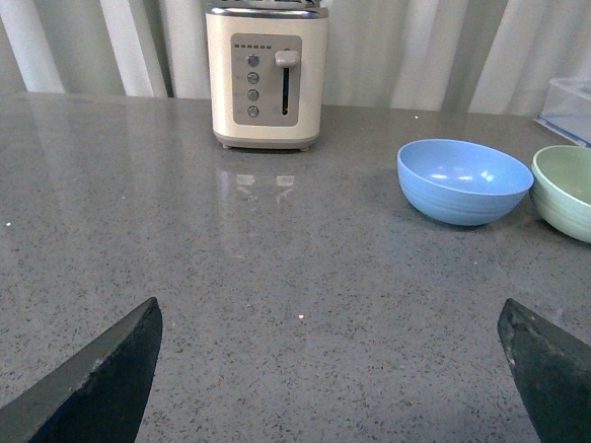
* **greater camera distance (pixel (106, 81), pixel (472, 303)):** Pixel (106, 81).
* **pixel (120, 291) depth (from camera):** 31.4 cm.
* **sensor-to-pixel (410, 399) distance:** 24.6 cm.
* **range to pixel (385, 92):** 77.9 cm.
* **depth excess of pixel (502, 51) over pixel (196, 204):** 28.8 cm.
* **pixel (472, 303)–pixel (196, 204) distance:** 28.7 cm.
